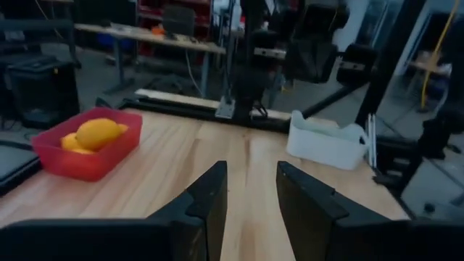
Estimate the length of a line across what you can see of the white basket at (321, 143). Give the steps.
Actual size ≈ 18.5 cm
Opposite edges: (289, 133), (366, 150)
Size in the image = sqrt((366 - 289)^2 + (150 - 133)^2) = 79 px
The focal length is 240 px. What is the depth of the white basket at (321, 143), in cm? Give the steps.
Depth = focal length * actual size / size in the image = 240 * 18.5 / 79 = 56.2 cm
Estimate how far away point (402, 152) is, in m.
0.727
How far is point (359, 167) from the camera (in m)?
0.616
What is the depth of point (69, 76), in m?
2.107
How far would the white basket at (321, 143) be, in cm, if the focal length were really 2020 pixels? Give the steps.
Depth = focal length * actual size / size in the image = 2020 * 18.5 / 79 = 473.0 cm
